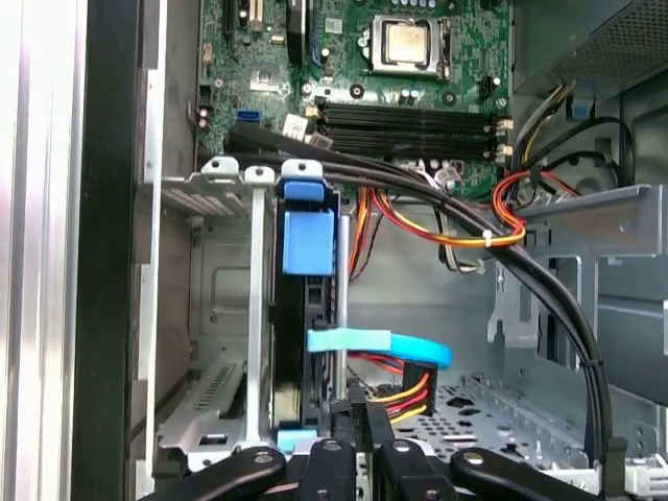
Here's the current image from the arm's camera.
[request] What depth does the camera see the disk seen at 304,314 at? Measure in cm. Digits only.
[reply] 18
[request] Which one's nearer, the drive cage seen at 224,314 or the spot at 94,364?
[reply] spot at 94,364
[request] Between the spot at 351,264 and the spot at 94,473, what's closest to the camera?
[reply] spot at 94,473
[request] Calculate the distance from the drive cage seen at 224,314 to the disk seen at 304,314. Measure in cm. Digits only.
[reply] 16
[request] Guess how far the spot at 348,122 is from the lens. Measure in cm. Digits only.
[reply] 31
[request] From the camera's point of view, is the spot at 348,149 or the spot at 642,218 farther away?
[reply] spot at 348,149
[request] What's the depth to the spot at 399,351? Measure in cm. Digits only.
[reply] 17
[request] How far is the spot at 94,473 from the spot at 351,264? Measure in cm. Digits only.
[reply] 17
